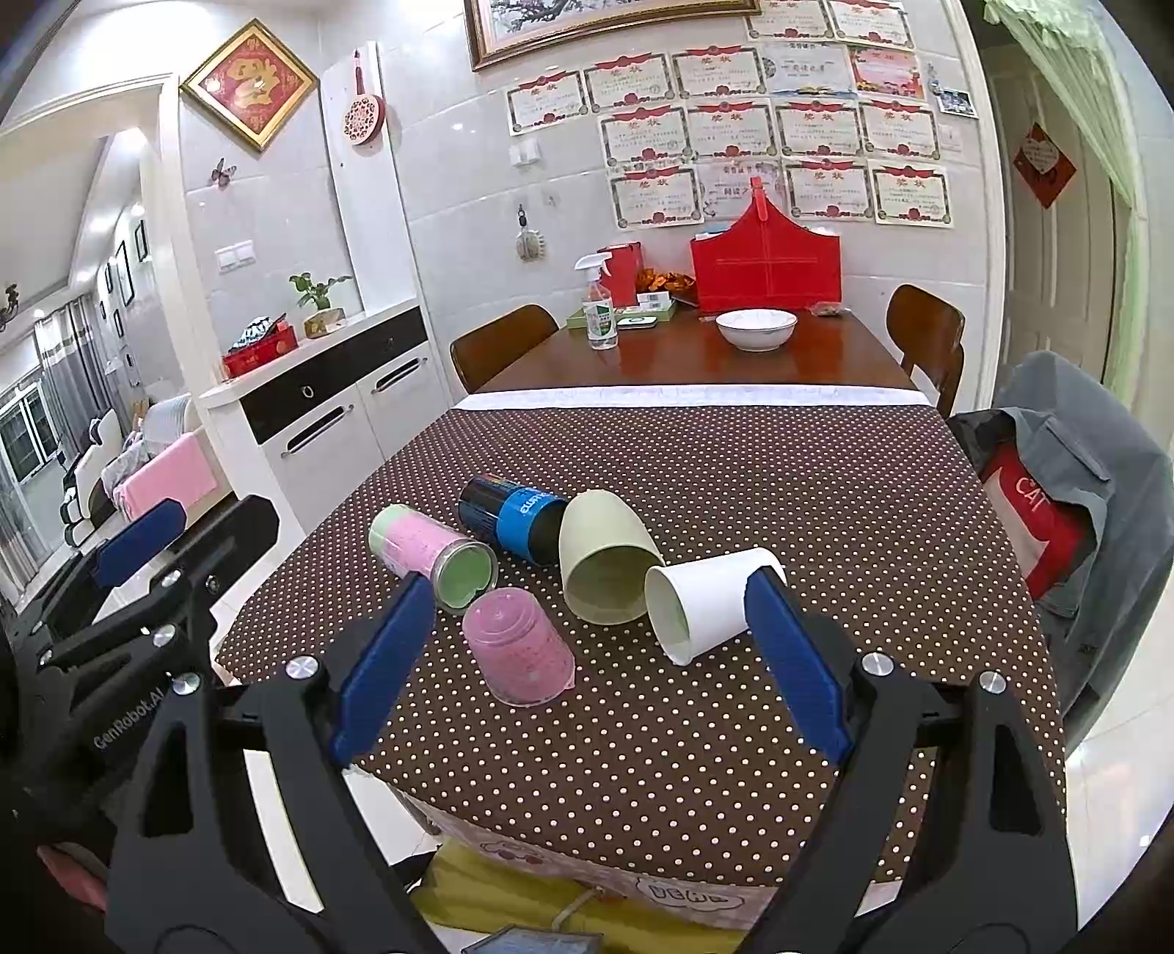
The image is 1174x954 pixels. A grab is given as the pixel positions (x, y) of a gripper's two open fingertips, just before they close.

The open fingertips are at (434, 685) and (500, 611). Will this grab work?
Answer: No

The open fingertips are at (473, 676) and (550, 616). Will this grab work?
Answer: Yes

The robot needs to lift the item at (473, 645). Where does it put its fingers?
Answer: [[464, 669], [567, 623]]

